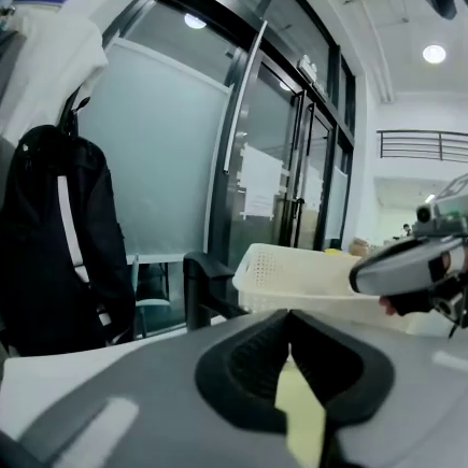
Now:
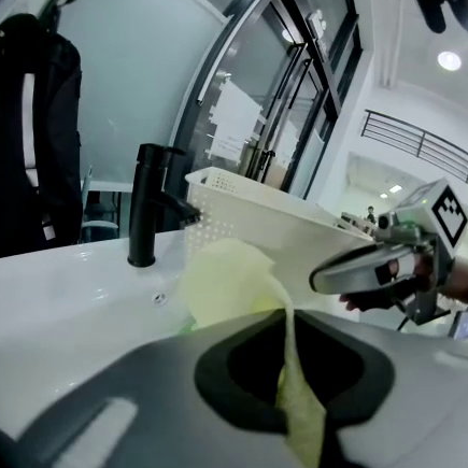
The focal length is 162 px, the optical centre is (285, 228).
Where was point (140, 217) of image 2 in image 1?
[194, 316]
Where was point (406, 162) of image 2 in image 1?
[432, 170]
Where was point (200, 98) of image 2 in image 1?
[226, 168]
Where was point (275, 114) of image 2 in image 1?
[296, 164]
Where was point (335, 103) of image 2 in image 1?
[347, 136]
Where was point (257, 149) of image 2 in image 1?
[287, 200]
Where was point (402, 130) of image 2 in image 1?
[418, 139]
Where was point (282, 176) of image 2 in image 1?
[315, 218]
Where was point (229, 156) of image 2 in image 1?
[263, 213]
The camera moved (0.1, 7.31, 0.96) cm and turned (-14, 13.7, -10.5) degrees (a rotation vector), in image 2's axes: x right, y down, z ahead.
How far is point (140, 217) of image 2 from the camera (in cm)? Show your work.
Match in image 1: (194, 316)
Lens distortion: too large to triangulate
Depth ≈ 17.7 cm
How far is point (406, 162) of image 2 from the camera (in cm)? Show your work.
Match in image 1: (432, 170)
Lens distortion: too large to triangulate
Depth ≈ 320.6 cm
